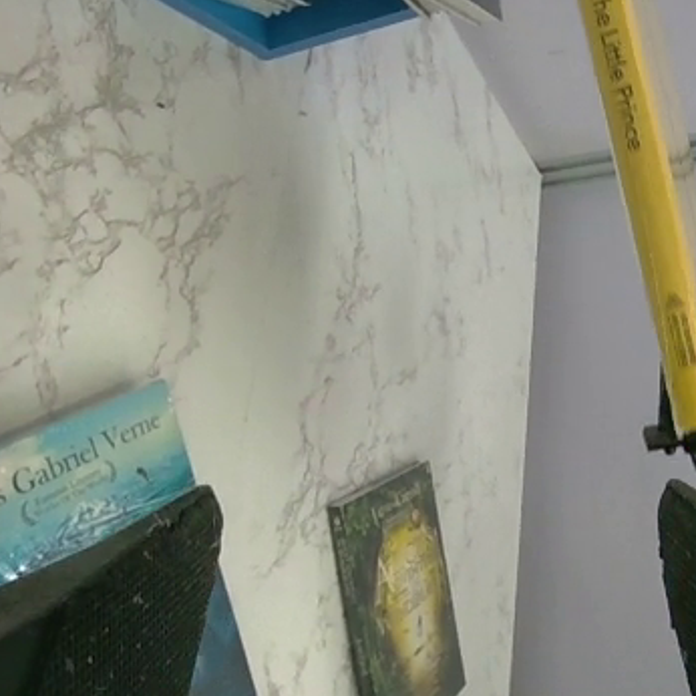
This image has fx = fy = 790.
how far left-right is the yellow book at x=644, y=117 relative to the hand
a) left by 6.3 cm b) right by 6.3 cm
-> b
How much further along its pointing direction must the tool tip go to reach the level of the yellow book at x=644, y=117?
a) 13.8 cm b) 19.5 cm
-> a
